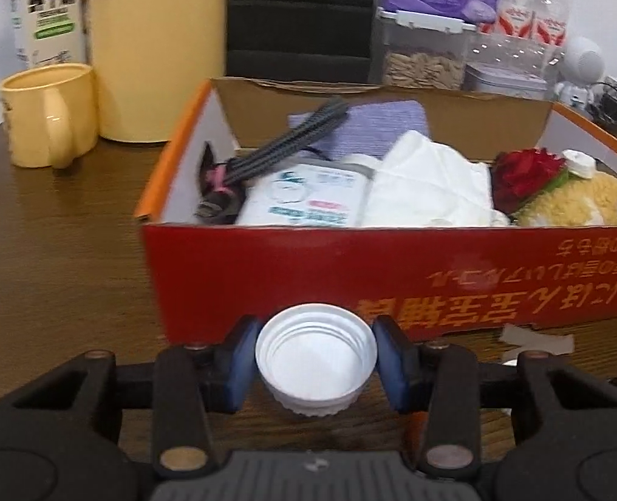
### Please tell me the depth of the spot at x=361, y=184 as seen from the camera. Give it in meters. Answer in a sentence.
Seen from the camera, the spot at x=361, y=184 lies at a depth of 0.231 meters.

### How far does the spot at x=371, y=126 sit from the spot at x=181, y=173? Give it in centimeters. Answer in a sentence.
A string stretched from the spot at x=181, y=173 to the spot at x=371, y=126 would measure 13.7 centimeters.

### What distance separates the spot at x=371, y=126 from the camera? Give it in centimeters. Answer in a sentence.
Relative to the camera, the spot at x=371, y=126 sits at a depth of 29.6 centimeters.

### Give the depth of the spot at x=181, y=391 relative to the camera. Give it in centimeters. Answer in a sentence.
Looking through the camera, the spot at x=181, y=391 is about 8.2 centimeters away.

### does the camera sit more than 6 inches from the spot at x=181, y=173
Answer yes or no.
Yes

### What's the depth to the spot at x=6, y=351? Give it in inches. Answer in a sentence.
In this image, the depth of the spot at x=6, y=351 is roughly 7.5 inches.

